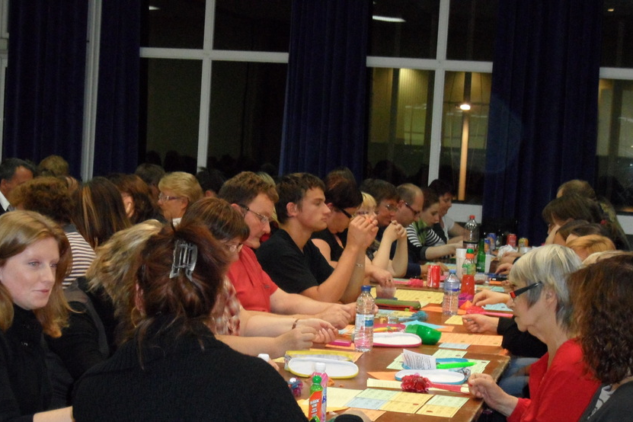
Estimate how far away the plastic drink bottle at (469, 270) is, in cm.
606.1
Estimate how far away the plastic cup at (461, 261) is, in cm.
723.0
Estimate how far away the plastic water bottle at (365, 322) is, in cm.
409.1
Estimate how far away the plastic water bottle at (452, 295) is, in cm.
530.1
